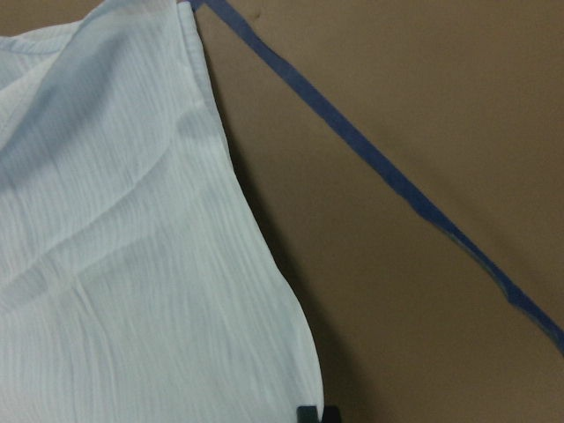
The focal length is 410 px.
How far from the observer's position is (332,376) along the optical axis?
0.23m

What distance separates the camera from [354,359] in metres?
0.23

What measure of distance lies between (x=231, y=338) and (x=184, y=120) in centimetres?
13.4

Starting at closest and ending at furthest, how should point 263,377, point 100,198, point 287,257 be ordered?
1. point 263,377
2. point 287,257
3. point 100,198

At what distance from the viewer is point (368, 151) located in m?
0.23

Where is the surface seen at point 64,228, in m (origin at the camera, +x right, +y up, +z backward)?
(-0.142, -0.012, -0.266)

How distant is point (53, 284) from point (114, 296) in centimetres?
4.4

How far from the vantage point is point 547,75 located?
21.9cm

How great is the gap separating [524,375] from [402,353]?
0.210ft

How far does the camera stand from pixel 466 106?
226mm

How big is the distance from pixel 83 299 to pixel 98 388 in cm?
5.6

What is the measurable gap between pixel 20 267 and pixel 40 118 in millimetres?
100

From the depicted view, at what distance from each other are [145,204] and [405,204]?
0.16m

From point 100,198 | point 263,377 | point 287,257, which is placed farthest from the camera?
point 100,198

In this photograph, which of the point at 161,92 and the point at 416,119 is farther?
the point at 161,92

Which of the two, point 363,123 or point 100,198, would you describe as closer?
point 363,123

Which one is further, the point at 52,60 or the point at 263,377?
the point at 52,60

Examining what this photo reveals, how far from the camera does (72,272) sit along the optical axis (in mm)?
264

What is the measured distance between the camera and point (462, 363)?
0.22 meters

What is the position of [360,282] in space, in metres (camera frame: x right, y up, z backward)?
(0.045, -0.041, -0.233)

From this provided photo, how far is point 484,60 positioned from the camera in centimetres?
22.5

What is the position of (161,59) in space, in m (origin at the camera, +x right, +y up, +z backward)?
(-0.077, 0.096, -0.258)

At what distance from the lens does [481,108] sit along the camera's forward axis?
0.737 feet
